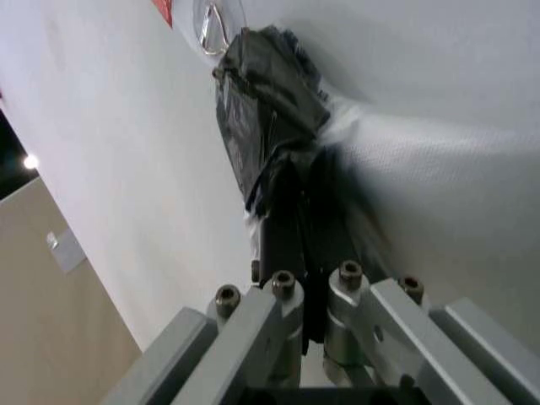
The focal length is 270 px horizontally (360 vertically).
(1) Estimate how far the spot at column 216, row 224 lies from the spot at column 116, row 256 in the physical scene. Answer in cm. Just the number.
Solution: 39.9
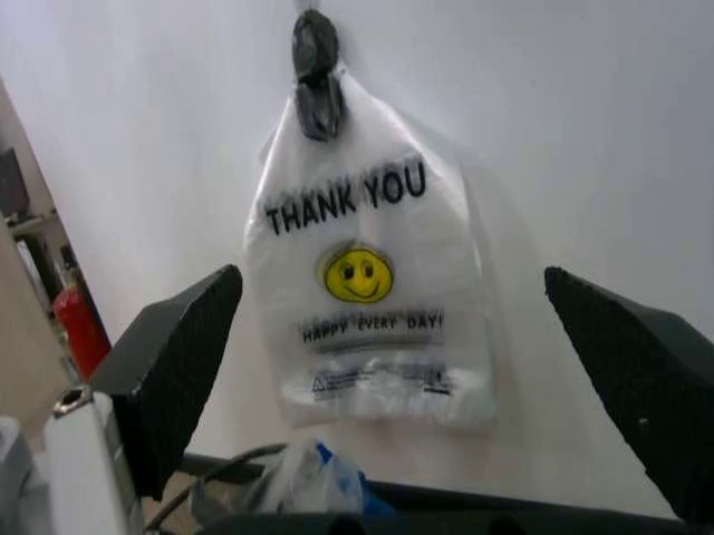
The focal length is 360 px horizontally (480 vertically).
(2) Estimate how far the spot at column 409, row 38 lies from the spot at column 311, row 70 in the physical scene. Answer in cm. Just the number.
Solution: 12.1
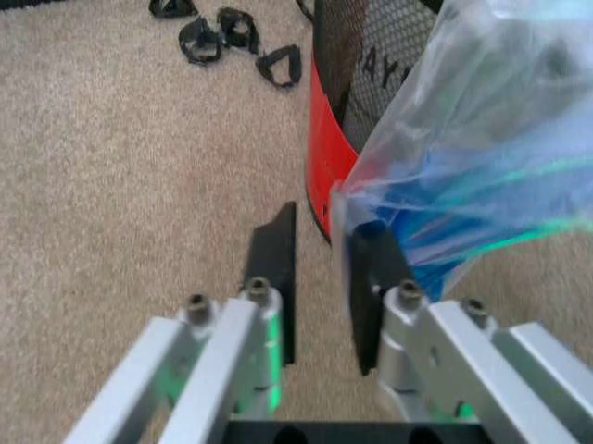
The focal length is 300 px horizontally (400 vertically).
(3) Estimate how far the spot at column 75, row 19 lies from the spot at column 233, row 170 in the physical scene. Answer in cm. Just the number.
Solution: 29.2
